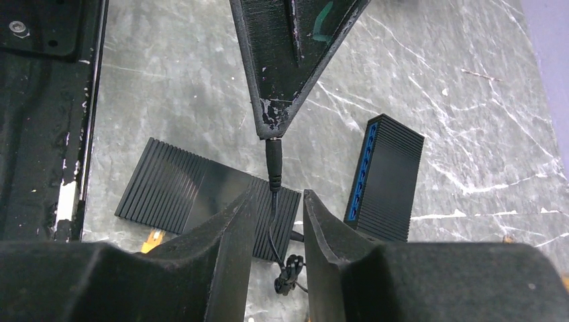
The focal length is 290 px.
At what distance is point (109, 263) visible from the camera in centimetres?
3.4

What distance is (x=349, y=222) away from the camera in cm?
30.3

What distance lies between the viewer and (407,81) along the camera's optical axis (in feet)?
1.324

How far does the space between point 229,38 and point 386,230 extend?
0.262 metres

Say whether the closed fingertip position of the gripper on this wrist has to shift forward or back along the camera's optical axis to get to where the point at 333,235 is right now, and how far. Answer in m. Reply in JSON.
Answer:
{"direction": "back", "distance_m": 0.063}

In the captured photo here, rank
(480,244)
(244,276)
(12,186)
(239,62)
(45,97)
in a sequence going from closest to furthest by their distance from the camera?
(480,244) < (244,276) < (12,186) < (45,97) < (239,62)

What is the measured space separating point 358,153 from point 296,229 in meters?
0.119

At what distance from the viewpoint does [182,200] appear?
232mm

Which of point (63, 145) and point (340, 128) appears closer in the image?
point (63, 145)

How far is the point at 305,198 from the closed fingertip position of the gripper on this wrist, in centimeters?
2.5

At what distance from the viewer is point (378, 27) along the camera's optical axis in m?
0.404

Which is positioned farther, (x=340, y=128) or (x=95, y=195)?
(x=340, y=128)

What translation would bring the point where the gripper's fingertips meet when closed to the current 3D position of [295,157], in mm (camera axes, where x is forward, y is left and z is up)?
(160, -12, 20)

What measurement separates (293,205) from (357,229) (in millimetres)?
72

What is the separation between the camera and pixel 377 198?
1.005 feet

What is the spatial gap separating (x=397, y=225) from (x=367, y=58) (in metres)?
0.218

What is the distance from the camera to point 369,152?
0.333 m

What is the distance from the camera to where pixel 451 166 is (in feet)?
1.310

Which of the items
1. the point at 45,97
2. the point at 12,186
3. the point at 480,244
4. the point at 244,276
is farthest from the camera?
the point at 45,97

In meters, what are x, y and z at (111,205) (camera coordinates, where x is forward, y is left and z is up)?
(0.236, 0.145, -0.037)

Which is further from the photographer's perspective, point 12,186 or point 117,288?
point 12,186

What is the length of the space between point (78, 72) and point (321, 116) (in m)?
0.236

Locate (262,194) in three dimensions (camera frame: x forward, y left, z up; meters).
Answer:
(0.260, 0.024, -0.031)

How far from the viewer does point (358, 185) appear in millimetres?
320

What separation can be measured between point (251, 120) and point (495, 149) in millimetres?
387

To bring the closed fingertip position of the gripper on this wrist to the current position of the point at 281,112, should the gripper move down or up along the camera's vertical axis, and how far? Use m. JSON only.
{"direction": "up", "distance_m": 0.041}

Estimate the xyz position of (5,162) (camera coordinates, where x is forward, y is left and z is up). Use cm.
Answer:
(21.4, 21.1, -0.2)
